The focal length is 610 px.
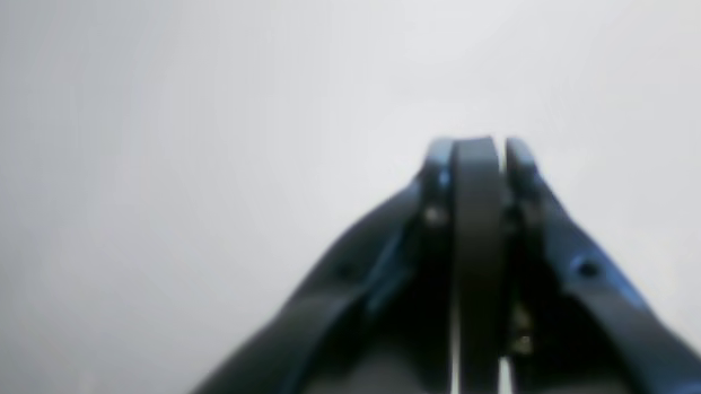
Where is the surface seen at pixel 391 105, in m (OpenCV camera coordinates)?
(0.016, -0.033, 0.222)

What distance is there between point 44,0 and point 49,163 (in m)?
0.06

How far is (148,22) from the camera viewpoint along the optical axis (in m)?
0.23

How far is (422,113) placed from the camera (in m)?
0.22

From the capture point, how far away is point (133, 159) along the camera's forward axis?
210mm

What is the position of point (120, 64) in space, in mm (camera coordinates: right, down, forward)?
(-72, -43, 219)

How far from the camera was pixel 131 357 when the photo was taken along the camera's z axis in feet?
0.63

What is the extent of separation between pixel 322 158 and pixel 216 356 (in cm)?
7.1

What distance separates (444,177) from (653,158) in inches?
6.17

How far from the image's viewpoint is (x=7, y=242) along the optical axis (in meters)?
0.20

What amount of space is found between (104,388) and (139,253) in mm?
40

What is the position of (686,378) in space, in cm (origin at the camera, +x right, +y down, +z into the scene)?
(3.6, 2.0, 6.0)

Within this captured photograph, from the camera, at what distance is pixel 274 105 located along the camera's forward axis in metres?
0.22

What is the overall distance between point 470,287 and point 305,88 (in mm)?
141

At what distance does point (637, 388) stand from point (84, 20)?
21.4cm

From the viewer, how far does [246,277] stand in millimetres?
202

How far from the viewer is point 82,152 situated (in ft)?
0.69

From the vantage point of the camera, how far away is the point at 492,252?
94 millimetres
